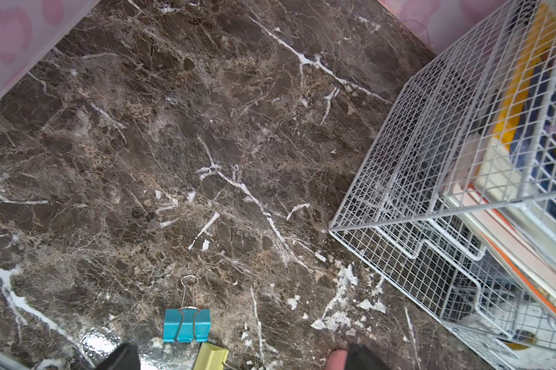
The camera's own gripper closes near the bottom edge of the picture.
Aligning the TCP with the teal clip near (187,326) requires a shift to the left.
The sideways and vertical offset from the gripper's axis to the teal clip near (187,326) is 0.059 metres to the left and 0.129 metres down.
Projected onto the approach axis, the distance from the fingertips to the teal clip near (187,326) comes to 0.124 metres.
